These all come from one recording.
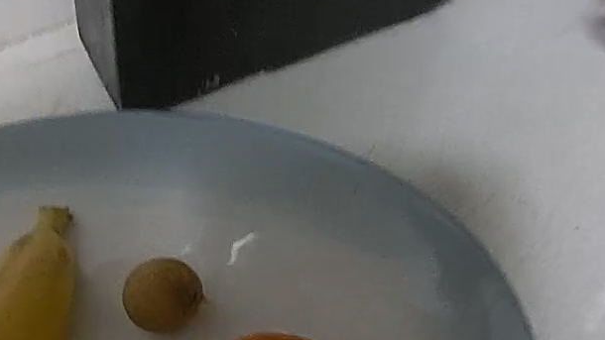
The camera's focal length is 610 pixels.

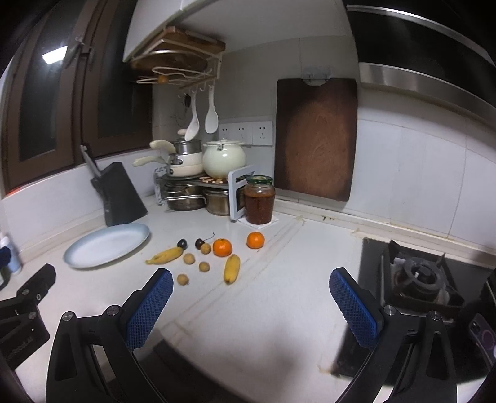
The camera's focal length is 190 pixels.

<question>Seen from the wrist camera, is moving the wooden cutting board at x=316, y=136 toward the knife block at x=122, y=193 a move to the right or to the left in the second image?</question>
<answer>Left.</answer>
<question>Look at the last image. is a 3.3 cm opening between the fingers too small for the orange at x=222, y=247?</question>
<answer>Yes.</answer>
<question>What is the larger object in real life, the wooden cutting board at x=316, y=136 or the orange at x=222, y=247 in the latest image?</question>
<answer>The wooden cutting board.</answer>
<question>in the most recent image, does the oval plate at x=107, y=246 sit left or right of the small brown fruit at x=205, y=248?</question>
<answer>Left.</answer>
